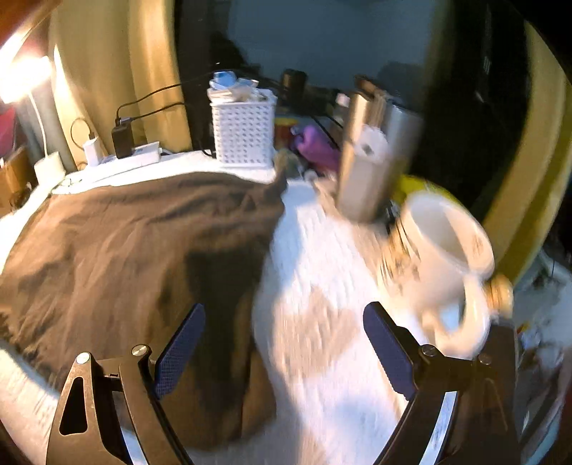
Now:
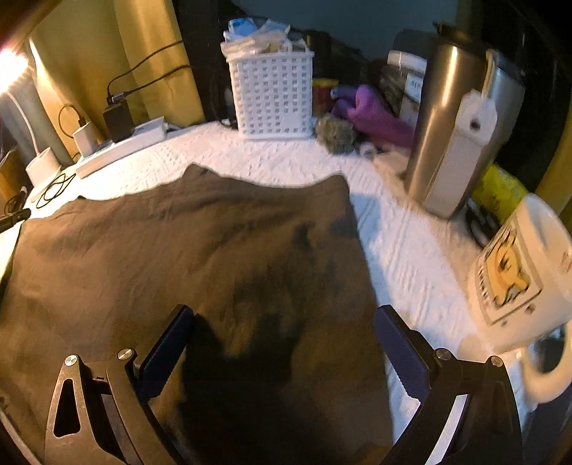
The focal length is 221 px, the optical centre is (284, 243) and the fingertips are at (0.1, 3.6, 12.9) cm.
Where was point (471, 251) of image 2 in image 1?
[383, 244]
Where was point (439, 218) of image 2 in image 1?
[358, 222]
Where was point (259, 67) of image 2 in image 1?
[233, 112]
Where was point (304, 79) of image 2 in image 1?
[265, 122]
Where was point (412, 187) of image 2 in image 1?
[338, 201]
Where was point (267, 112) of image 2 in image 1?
[237, 147]
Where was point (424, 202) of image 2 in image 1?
[344, 211]
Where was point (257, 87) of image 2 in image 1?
[231, 127]
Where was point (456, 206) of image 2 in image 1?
[370, 213]
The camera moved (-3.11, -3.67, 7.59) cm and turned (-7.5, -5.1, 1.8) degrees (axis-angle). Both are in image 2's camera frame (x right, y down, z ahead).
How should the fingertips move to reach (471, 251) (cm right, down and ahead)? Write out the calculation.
In image 1: (383, 244)
Lens distortion: too large to triangulate
Depth by eye ≈ 14.6 cm
Right of the camera ≈ 16.9 cm
Down from the camera ≈ 0.7 cm
Offset = (right, down, depth) - fingertips = (16.9, 0.7, 14.6) - (0.1, 3.6, 12.9) = (16.8, -2.9, 1.7) cm
Between the fingers? no
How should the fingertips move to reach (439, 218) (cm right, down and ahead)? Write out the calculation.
In image 1: (358, 222)
Lens distortion: too large to triangulate
Depth by eye ≈ 16.5 cm
Right of the camera ≈ 14.3 cm
Down from the camera ≈ -2.4 cm
Offset = (right, down, depth) - fingertips = (14.3, -2.4, 16.5) - (0.1, 3.6, 12.9) = (14.2, -6.0, 3.6) cm
Between the fingers? no
